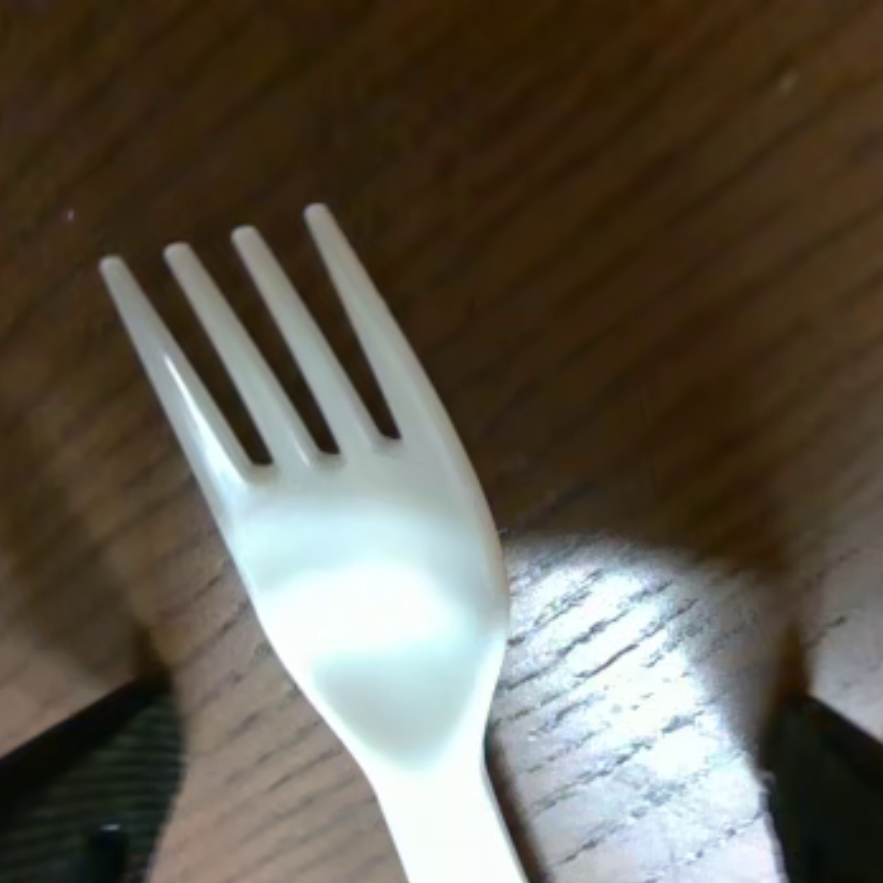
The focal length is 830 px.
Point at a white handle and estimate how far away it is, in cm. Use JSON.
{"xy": [442, 815], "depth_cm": 9.7}
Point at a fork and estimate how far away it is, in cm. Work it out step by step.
Location: (359, 534)
Edge pixels: (256, 613), (487, 507)
Size in the image = √((487 − 256)² + (613 − 507)²) = 254 px
Real size ≈ 2.6 cm
Distance from the camera = focal length × real size / size in the image = 830 × 2.6 / 254 = 8.5 cm
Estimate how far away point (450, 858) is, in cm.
10.0
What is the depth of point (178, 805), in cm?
10.2
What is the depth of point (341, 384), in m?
0.075
